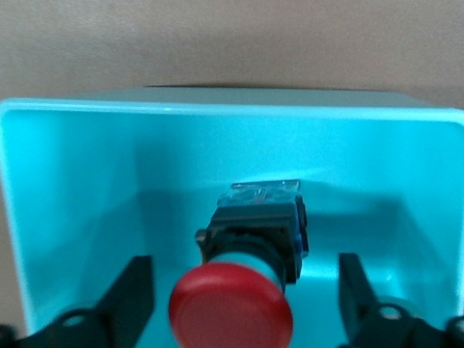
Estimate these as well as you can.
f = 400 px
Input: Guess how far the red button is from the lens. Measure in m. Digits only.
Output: 0.113
